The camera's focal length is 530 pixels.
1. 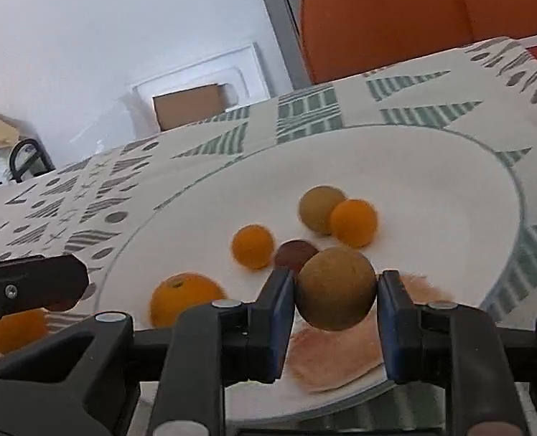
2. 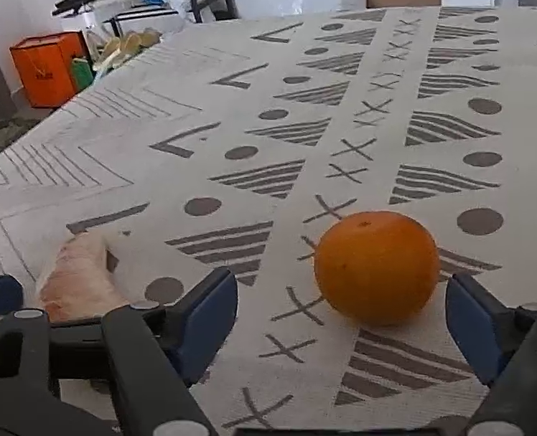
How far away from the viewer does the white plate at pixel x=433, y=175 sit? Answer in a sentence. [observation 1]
The distance between the camera and the white plate at pixel x=433, y=175 comes out to 264 mm.
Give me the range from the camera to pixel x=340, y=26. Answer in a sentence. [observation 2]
Seen from the camera, pixel x=340, y=26 lies at a depth of 408 mm.
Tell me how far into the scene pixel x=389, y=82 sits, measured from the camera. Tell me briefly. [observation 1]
Along the camera's viewing axis, pixel x=389, y=82 is 455 mm out.
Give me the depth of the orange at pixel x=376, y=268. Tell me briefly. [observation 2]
The orange at pixel x=376, y=268 sits 166 mm from the camera.
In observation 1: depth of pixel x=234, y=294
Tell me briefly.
From the lens, pixel x=234, y=294 is about 275 mm away.
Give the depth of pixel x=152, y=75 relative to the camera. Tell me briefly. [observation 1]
The z-distance from the camera to pixel x=152, y=75 is 1742 mm.
